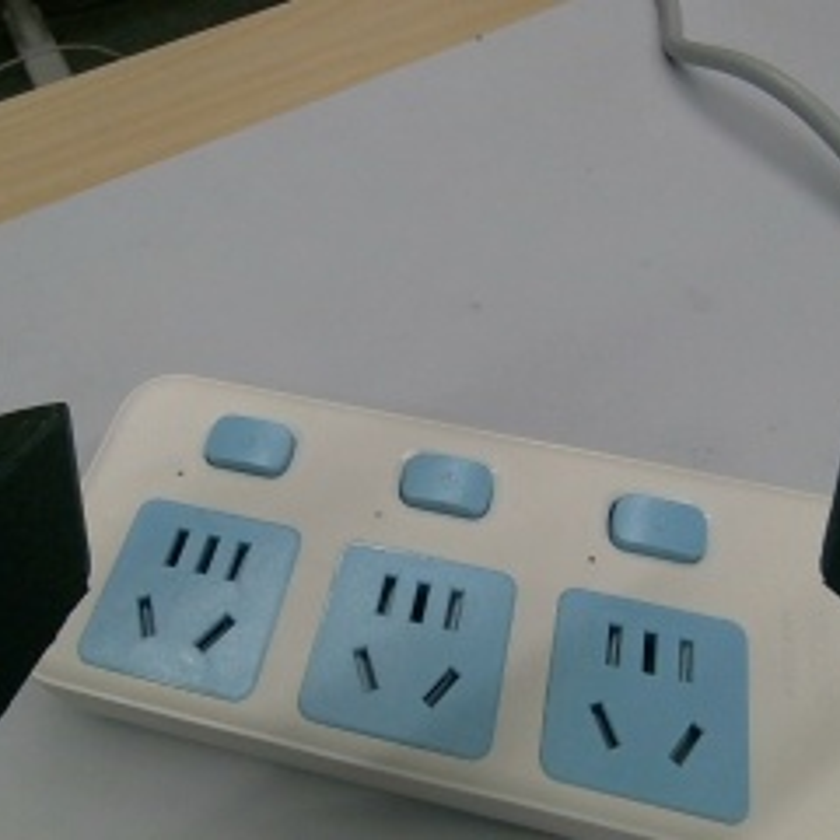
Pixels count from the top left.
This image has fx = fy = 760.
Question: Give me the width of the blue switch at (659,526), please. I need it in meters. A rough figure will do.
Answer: Just about 0.01 m.

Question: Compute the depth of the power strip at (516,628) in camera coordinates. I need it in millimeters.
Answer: I'd estimate 140 mm.

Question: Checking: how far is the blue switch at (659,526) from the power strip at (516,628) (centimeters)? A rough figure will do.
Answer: Roughly 3 cm.

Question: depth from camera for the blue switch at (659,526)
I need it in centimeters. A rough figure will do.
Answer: 15 cm or so.

